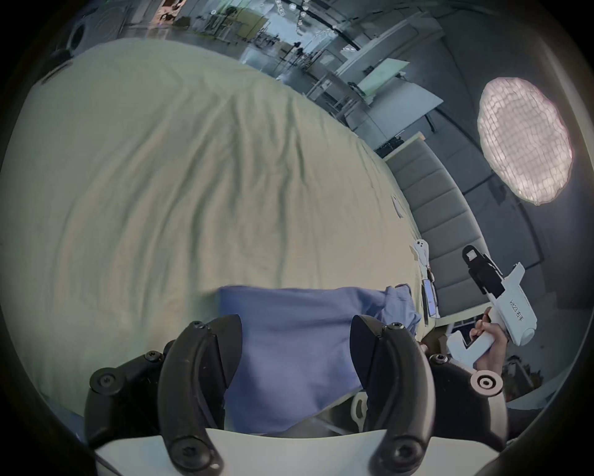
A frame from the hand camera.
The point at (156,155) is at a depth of 159 mm.
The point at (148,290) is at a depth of 112 mm.
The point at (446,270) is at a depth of 686 mm.
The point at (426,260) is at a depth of 720 mm.
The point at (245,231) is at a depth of 204 mm.
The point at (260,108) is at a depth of 364 mm.
